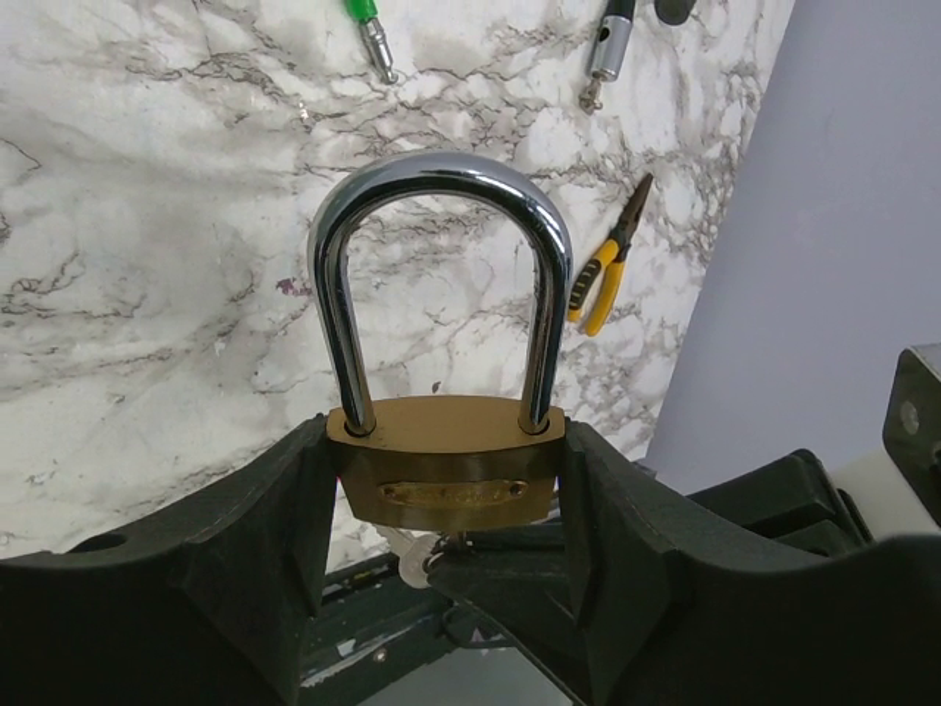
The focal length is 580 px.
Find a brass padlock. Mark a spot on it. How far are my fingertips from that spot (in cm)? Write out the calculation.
Where the fingertips would meet: at (449, 433), depth ≈ 14.9 cm
Brass padlock: at (438, 462), depth ≈ 13.0 cm
Forward = object depth − fingertip depth = 13.0 − 14.9 = -1.9 cm
Right of the fingertips ≈ -0.2 cm
Down from the fingertips ≈ 0.4 cm
Distance = √(forward² + right² + down²) = √((-1.9)² + (-0.2)² + 0.4²) = 2.0 cm
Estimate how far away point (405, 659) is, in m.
0.521
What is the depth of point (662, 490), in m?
0.095
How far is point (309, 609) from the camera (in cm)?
11.5
